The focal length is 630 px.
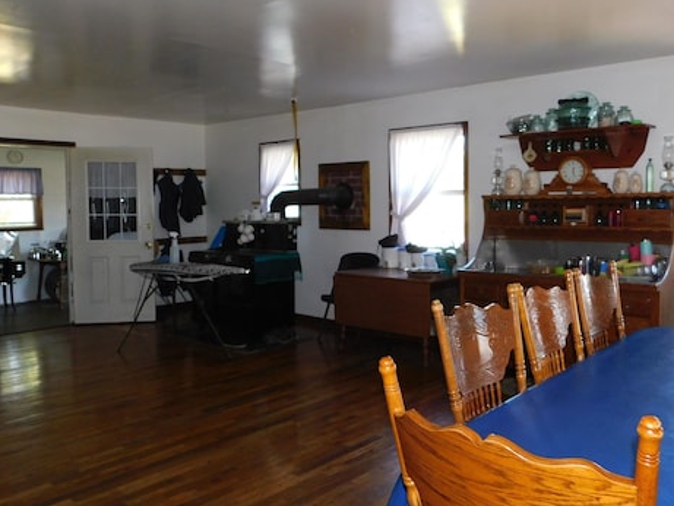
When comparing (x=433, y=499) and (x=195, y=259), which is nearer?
(x=433, y=499)

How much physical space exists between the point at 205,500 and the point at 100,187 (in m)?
5.05

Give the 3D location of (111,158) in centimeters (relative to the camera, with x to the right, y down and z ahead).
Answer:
(-255, -107, 712)

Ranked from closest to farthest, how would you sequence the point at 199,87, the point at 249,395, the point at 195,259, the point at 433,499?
the point at 433,499, the point at 249,395, the point at 199,87, the point at 195,259

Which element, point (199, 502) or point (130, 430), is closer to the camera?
point (199, 502)

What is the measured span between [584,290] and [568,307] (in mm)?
260

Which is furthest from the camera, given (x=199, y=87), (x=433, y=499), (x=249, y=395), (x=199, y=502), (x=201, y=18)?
(x=199, y=87)

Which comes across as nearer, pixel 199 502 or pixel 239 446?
pixel 199 502

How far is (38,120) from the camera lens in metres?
6.84

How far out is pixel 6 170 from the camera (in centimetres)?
829

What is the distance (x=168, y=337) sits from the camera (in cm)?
651

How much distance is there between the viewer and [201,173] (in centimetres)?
832

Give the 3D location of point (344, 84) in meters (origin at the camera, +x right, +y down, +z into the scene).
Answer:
(0.06, -1.48, 5.49)

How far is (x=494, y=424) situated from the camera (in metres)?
1.66

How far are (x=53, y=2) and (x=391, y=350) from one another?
3.94 meters

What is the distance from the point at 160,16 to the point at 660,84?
3534mm

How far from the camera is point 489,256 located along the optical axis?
541 centimetres

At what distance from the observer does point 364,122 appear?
6.51 meters

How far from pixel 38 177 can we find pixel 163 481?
22.1 feet

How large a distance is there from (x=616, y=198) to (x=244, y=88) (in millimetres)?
3258

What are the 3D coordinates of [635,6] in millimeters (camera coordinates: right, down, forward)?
(1612, -1333, 3390)

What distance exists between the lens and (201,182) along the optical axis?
8.33 metres

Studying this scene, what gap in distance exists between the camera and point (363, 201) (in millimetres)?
6587
